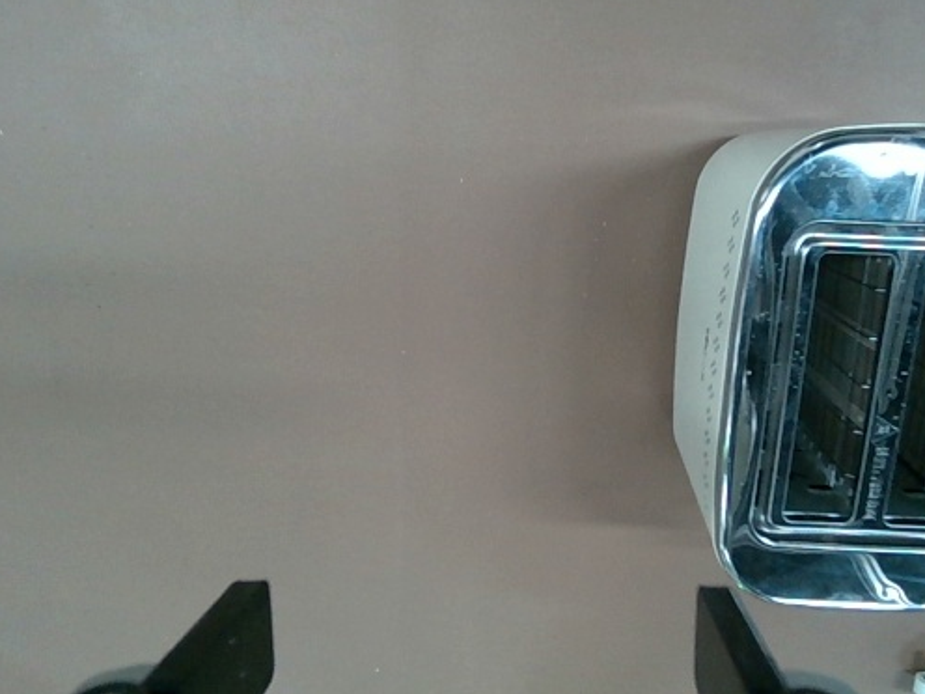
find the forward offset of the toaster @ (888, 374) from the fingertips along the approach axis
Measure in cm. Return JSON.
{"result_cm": 18.9}

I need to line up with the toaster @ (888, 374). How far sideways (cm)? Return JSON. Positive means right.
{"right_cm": 18.3}

